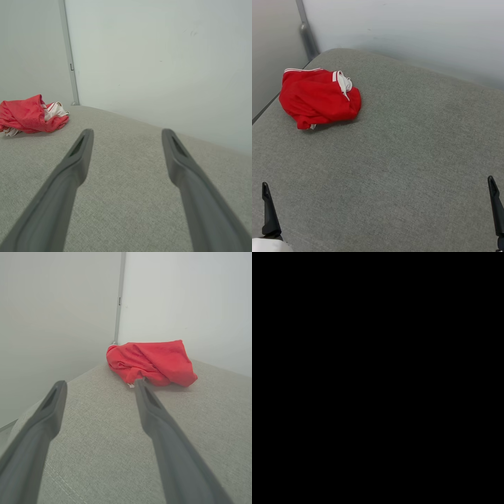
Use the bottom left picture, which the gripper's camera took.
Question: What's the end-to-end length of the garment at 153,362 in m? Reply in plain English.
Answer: About 0.168 m.

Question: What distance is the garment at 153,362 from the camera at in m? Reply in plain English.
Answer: I'd say 0.332 m.

